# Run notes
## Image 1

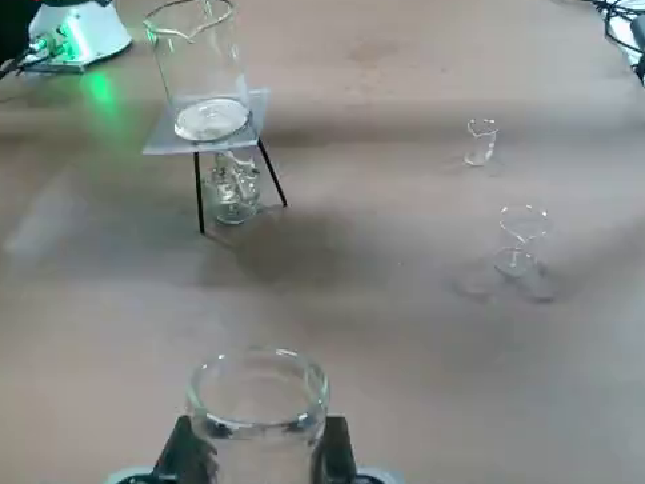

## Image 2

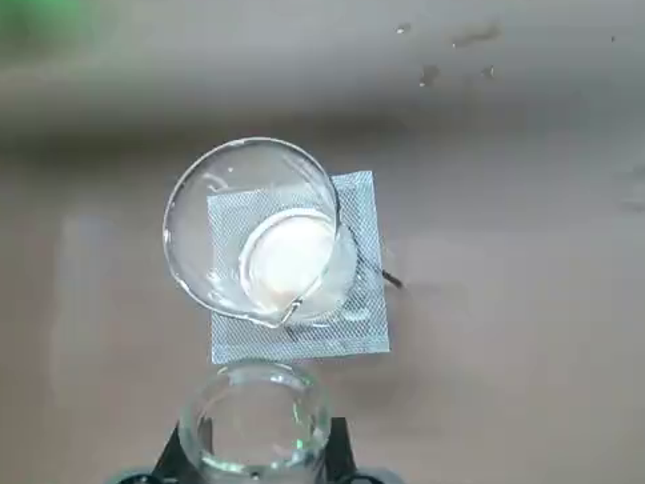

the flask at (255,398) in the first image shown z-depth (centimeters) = 15.1
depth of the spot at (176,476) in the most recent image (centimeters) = 11.2
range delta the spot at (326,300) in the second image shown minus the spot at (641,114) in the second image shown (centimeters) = -12.2
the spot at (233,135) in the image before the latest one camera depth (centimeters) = 55.2
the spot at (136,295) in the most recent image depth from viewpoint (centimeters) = 52.4
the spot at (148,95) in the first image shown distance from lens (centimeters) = 92.7
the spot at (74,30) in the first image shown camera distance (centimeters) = 100.1
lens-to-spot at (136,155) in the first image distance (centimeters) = 78.5
